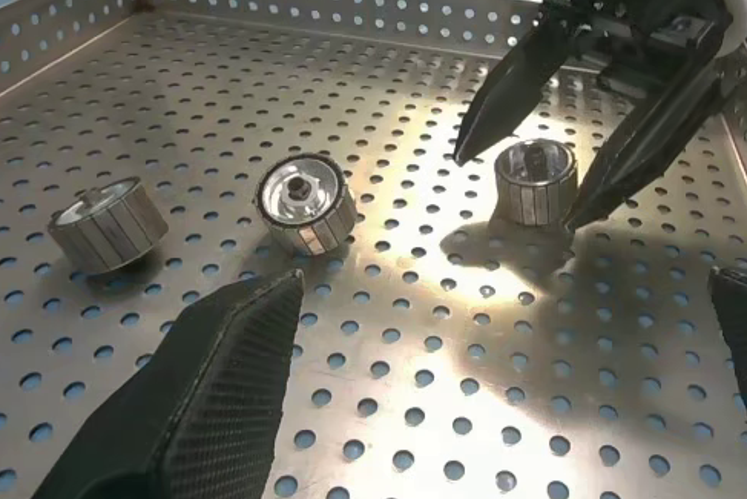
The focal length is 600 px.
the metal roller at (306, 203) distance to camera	224 mm
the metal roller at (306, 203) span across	32 mm
